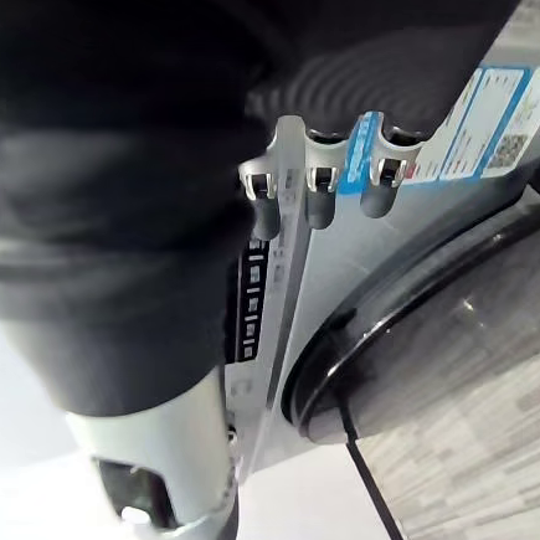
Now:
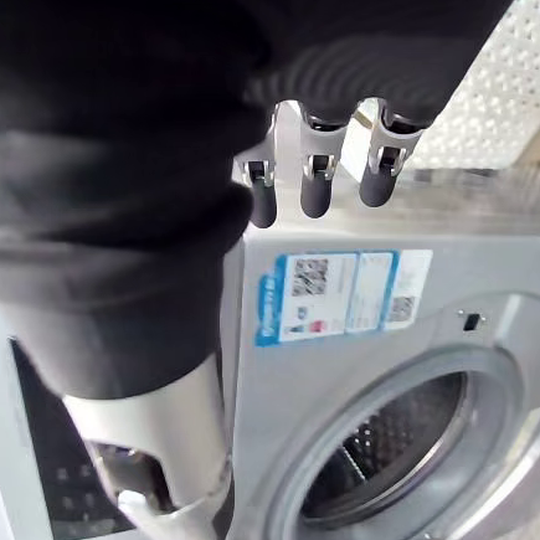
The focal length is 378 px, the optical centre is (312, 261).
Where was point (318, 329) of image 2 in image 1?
[410, 175]
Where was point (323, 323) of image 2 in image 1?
[418, 167]
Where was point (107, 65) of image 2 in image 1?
on the gripper
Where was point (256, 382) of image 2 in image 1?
[332, 234]
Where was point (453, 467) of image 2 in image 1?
hidden
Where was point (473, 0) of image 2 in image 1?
on the gripper
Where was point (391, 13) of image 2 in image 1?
on the gripper
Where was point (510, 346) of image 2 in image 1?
out of view
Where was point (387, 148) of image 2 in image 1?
on the gripper
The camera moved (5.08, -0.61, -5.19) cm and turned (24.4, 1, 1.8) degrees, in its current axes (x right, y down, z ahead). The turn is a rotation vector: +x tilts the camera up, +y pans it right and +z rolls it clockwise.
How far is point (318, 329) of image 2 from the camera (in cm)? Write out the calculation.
Match in image 1: (410, 175)
Lens distortion: small
Without the rotation = (410, 175) rotated by (-24.4, -1, -1.8) degrees = (402, 336)
Disparity in x = 402 - 318 = 84 px
Pixels from centre = 402 - 312 = 90 px
Depth = (focal length * move right - pixels from centre * move ahead) / disparity = (378 * 5.08 - 90 * (-5.19)) / 84 = (1920.24 - (-467.1)) / 84 = 2387.34 / 84 = 28.4 cm
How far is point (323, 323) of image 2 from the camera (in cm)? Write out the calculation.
Match in image 1: (418, 167)
Lens distortion: small
Without the rotation = (418, 167) rotated by (-24.4, -1, -1.8) degrees = (409, 328)
Disparity in x = 409 - 323 = 86 px
Pixels from centre = 409 - 312 = 97 px
Depth = (focal length * move right - pixels from centre * move ahead) / disparity = (378 * 5.08 - 97 * (-5.19)) / 86 = (1920.24 - (-503.43)) / 86 = 2423.67 / 86 = 28.2 cm
